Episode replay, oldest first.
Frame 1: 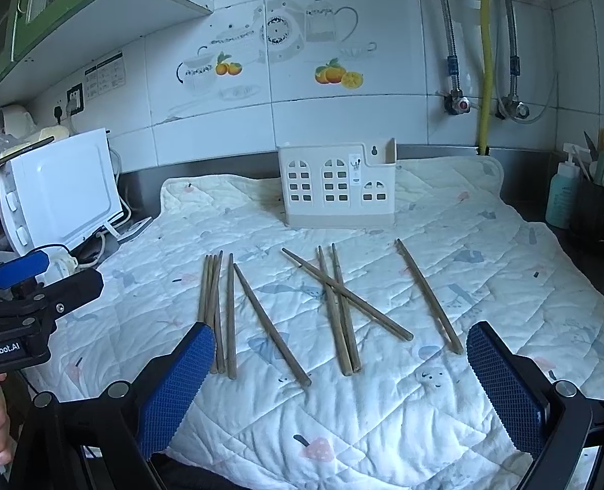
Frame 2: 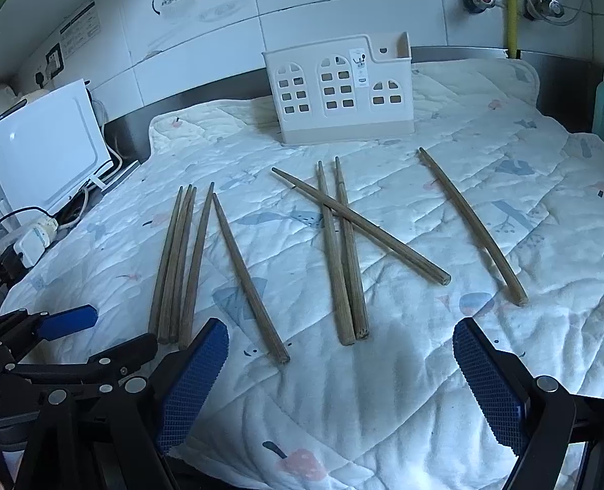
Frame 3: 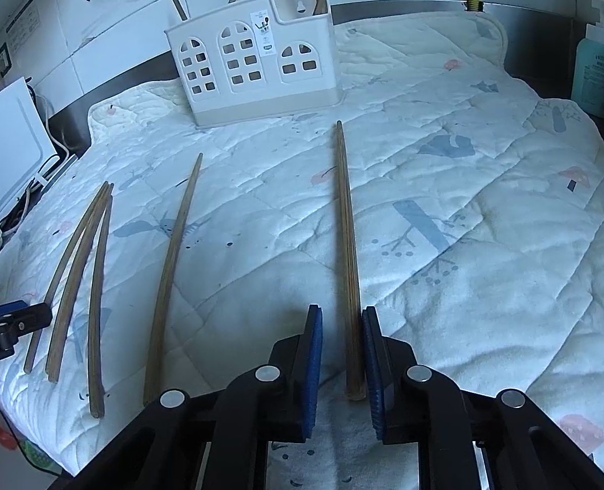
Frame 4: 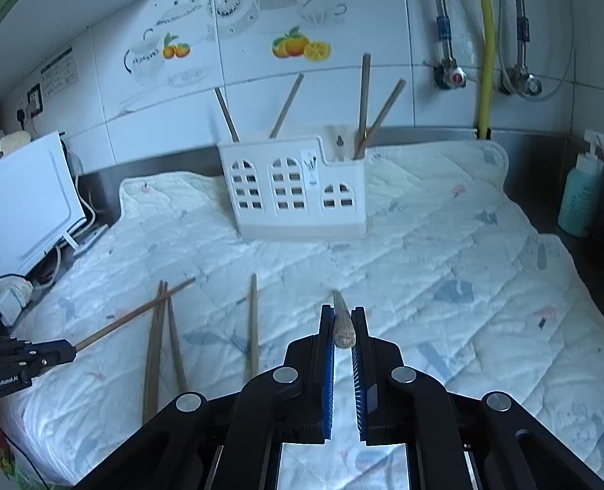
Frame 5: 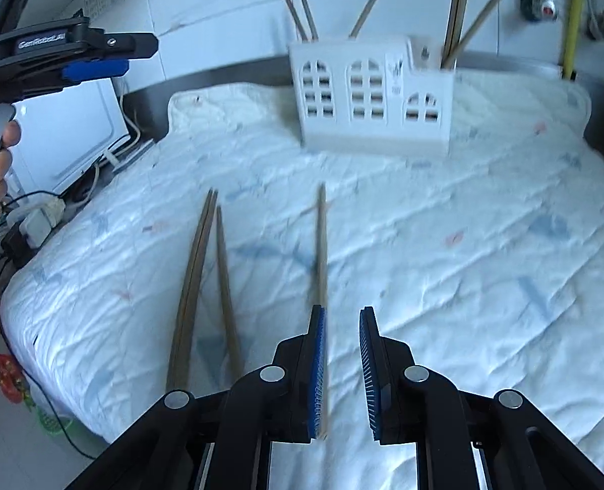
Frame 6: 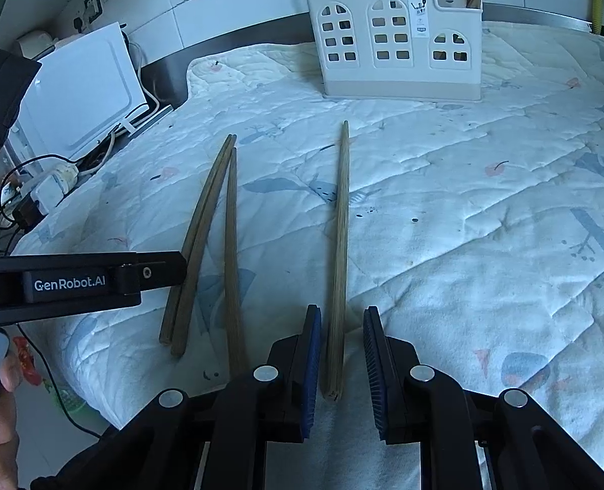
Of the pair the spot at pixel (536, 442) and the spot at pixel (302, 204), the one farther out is the spot at pixel (302, 204).
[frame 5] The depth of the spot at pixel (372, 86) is 300 millimetres.
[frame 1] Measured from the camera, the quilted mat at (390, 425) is 192 millimetres away.
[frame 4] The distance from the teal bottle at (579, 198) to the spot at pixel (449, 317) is 291 millimetres.
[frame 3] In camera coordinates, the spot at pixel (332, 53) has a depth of 280 millimetres.
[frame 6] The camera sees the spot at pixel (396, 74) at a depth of 285 millimetres.
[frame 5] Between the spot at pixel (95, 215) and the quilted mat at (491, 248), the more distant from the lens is the spot at pixel (95, 215).
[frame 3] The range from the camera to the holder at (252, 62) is 290 millimetres.
